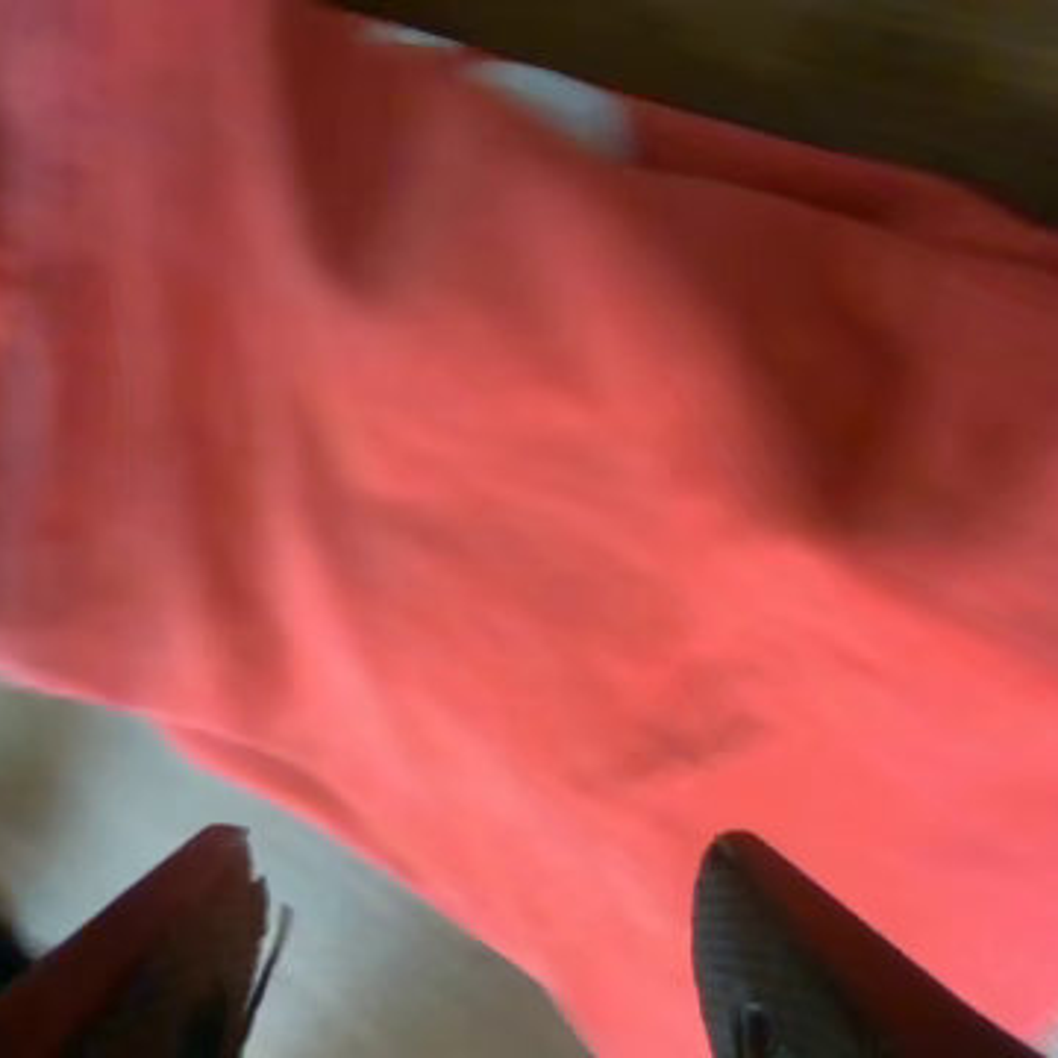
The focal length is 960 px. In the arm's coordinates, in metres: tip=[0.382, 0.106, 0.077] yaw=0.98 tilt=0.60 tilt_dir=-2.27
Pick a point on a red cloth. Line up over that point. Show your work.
Red cloth: at (615, 509)
Where the gripper would land: (700, 646)
Gap right in the image: about -0.015 m
Gap up in the image: about 0.019 m
Image right, in the arm's axes = (cos(yaw), sin(yaw)) = (cos(0.98), sin(0.98)) = (0.557, 0.830)
Image up, in the arm's axes = (-sin(yaw), cos(yaw)) = (-0.830, 0.557)
Move = gap right * image right + gap up * image up = -0.015 * (0.557, 0.830) + 0.019 * (-0.830, 0.557) = (-0.024, -0.002) m
Target = tip + move = (0.382, 0.106) + (-0.024, -0.002) = (0.358, 0.104) m
Length of the move = sqrt((-0.024)^2 + (-0.002)^2) = 0.024 m
Already lined up (within 0.02 m)? 0.024 >= 0.02, so no
